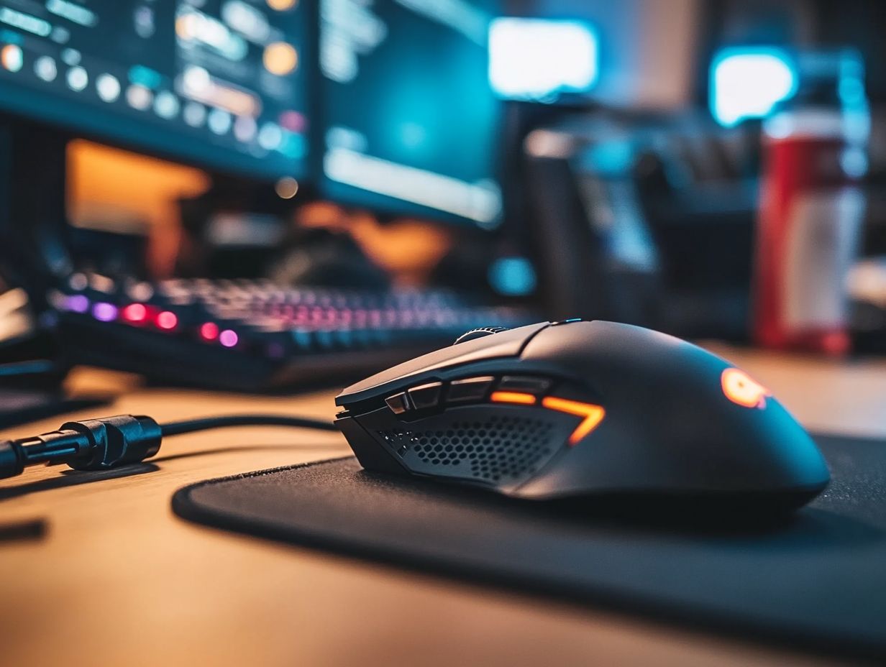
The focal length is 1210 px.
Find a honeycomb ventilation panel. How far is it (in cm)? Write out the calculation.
Pixel: (478, 445)
Edge pixels: (390, 447), (564, 442)
Apparent size = √((564 − 390)² + (447 − 442)²) = 174 px
Actual size ≈ 4.4 cm
Distance = focal length × actual size / apparent size = 1210 × 4.4 / 174 = 30.6 cm
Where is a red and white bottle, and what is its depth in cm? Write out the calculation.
Pixel: (812, 214)
Edge pixels: (795, 347), (833, 60)
Apparent size = √((833 − 795)² + (347 − 60)²) = 290 px
Actual size ≈ 21.6 cm
Distance = focal length × actual size / apparent size = 1210 × 21.6 / 290 = 90.1 cm
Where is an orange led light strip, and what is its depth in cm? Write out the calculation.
Pixel: (559, 406)
Edge pixels: (492, 392), (600, 421)
Apparent size = √((600 − 492)² + (421 − 392)²) = 112 px
Actual size ≈ 2.7 cm
Distance = focal length × actual size / apparent size = 1210 × 2.7 / 112 = 29.2 cm
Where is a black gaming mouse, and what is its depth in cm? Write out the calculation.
Pixel: (584, 419)
Edge pixels: (336, 401), (814, 444)
Apparent size = √((814 − 336)² + (444 − 401)²) = 480 px
Actual size ≈ 11.8 cm
Distance = focal length × actual size / apparent size = 1210 × 11.8 / 480 = 29.7 cm
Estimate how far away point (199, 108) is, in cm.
61.4
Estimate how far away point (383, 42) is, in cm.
82.0
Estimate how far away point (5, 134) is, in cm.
54.2
